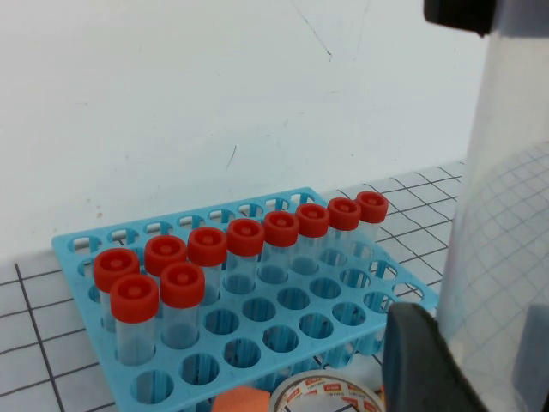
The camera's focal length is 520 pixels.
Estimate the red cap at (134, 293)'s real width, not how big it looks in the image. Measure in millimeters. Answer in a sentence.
The true width of the red cap at (134, 293) is 28 mm.
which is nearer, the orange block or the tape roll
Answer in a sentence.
In this photo, of the orange block and the tape roll, the one closer to the camera is the orange block.
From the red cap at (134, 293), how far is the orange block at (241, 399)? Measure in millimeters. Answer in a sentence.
The distance from the red cap at (134, 293) to the orange block at (241, 399) is 103 mm.
